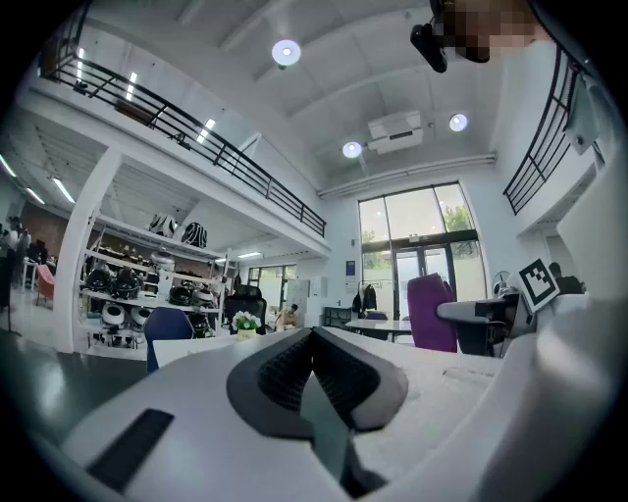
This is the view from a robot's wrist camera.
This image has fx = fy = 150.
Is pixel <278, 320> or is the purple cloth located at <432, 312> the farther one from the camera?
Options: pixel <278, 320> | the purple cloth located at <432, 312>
pixel <278, 320>

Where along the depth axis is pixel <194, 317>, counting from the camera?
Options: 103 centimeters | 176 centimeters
176 centimeters

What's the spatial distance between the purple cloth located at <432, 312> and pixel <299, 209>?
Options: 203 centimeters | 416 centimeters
416 centimeters

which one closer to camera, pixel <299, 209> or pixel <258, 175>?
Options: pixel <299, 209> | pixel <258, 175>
pixel <258, 175>

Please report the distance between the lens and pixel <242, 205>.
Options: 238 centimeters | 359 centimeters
238 centimeters

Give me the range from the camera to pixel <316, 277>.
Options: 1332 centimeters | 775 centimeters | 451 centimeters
451 centimeters

